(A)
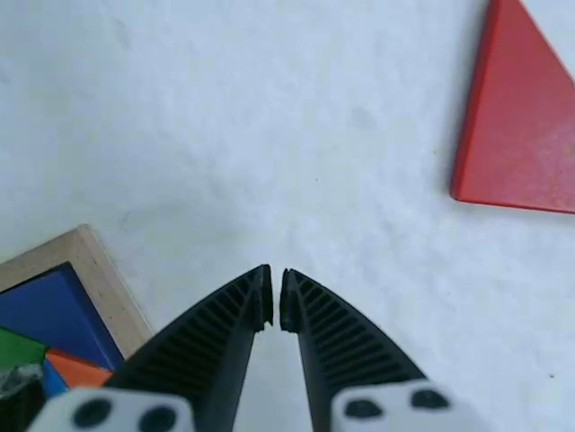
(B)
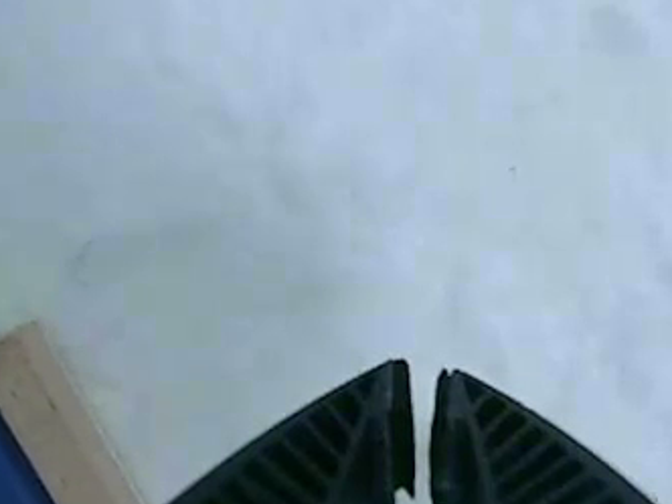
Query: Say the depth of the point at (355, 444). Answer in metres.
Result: Around 0.109 m.
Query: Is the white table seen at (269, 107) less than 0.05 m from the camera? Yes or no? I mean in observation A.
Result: no
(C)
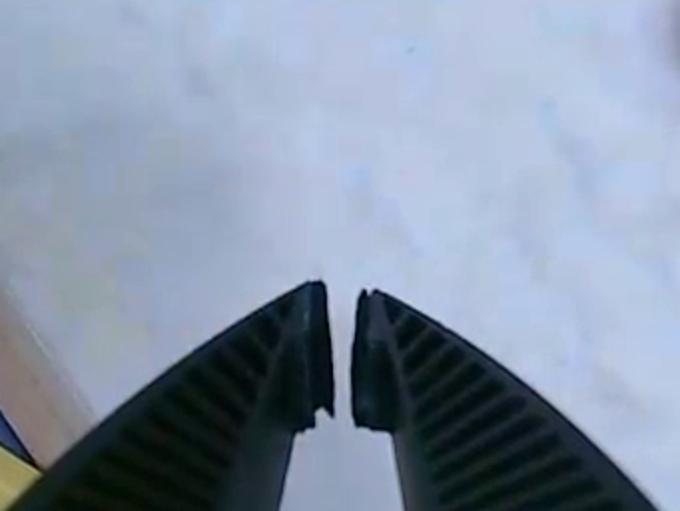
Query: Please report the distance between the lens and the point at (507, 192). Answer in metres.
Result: It's roughly 0.151 m from the lens.
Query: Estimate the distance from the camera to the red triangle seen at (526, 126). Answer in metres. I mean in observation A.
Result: I'd say 0.124 m.
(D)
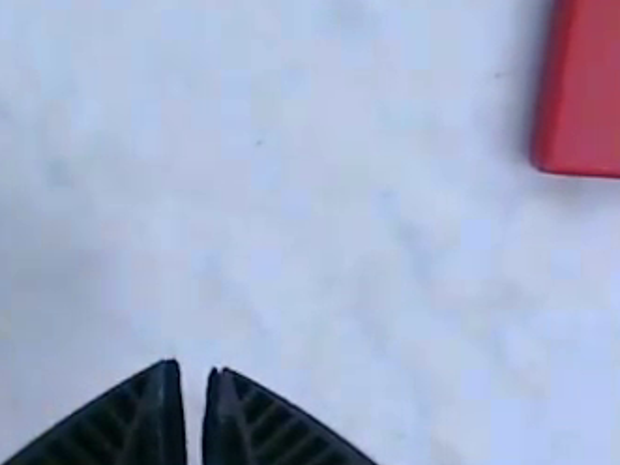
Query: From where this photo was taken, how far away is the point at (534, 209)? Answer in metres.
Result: Roughly 0.150 m.
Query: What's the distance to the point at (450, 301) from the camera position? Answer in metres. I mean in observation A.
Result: Maybe 0.150 m.
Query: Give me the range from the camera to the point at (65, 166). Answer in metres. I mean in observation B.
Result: Estimated at 0.159 m.
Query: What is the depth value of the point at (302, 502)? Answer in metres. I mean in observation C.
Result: Its depth is about 0.183 m.
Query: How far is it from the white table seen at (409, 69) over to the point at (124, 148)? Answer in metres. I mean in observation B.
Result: Roughly 0.049 m in a straight line.
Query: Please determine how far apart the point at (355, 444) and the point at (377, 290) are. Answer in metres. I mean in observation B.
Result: Around 0.046 m.
